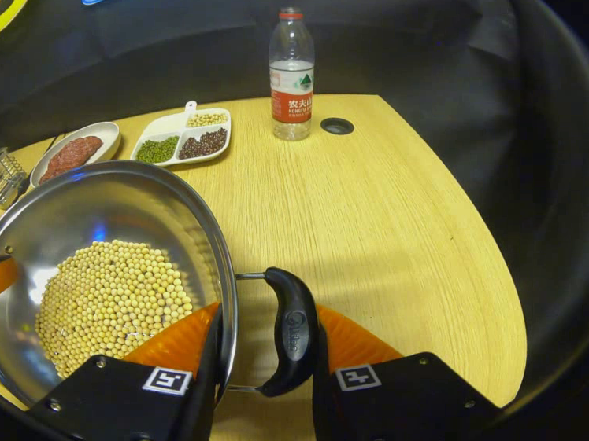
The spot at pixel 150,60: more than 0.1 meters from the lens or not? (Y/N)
Y
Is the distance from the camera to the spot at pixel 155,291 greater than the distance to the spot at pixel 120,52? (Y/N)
N
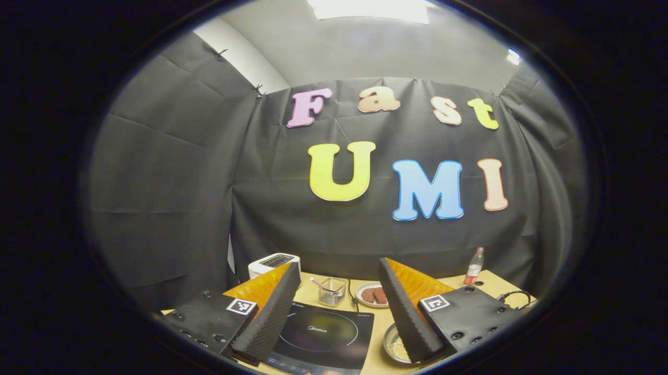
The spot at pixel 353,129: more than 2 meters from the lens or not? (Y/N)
N
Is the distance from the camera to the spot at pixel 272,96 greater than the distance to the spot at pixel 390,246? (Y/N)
Y
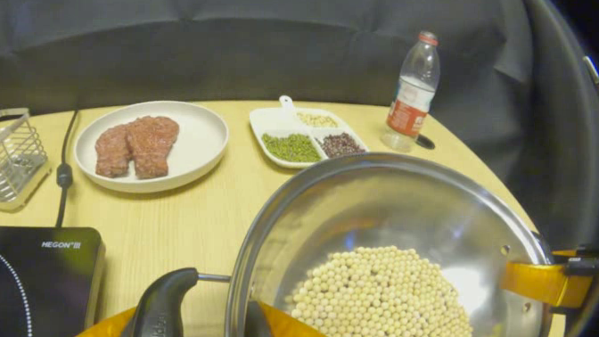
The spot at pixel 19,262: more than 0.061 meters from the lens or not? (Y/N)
Y
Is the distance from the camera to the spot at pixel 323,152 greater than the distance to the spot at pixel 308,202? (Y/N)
Y
